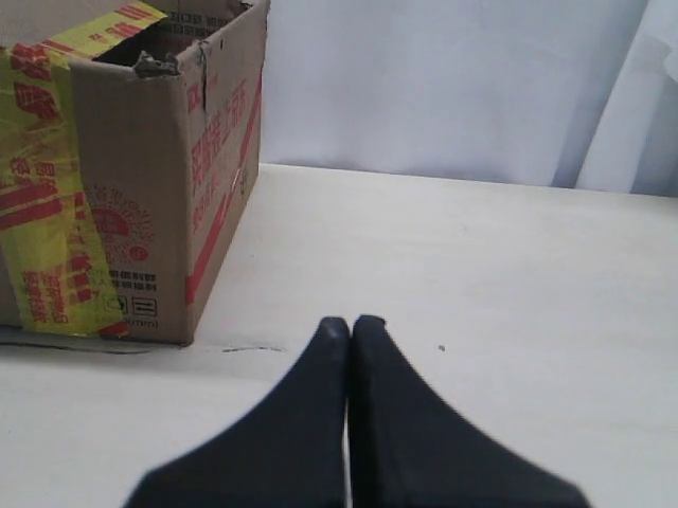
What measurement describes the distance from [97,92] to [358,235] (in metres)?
0.32

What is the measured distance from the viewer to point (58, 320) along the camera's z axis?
0.38 metres

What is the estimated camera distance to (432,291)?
0.48 meters

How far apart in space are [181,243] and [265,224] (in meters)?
0.21

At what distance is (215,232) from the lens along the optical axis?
42.8 cm

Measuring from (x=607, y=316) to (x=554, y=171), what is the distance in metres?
0.29

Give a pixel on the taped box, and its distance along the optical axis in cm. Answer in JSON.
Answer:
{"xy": [128, 191], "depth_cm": 32.1}

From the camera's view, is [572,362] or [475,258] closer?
[572,362]

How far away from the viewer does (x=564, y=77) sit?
2.104ft

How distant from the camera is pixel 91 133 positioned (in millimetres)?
299

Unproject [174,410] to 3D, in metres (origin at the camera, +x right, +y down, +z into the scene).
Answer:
(-0.106, 0.115, 0.341)

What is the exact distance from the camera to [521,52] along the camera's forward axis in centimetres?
62.8

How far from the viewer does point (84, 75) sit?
28.1 centimetres

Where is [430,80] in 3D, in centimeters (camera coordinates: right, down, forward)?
(11.5, -18.8, 64.6)

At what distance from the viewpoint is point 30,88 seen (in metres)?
0.28

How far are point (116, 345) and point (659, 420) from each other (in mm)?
391

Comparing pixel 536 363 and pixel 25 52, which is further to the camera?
pixel 536 363

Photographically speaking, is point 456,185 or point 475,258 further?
point 456,185
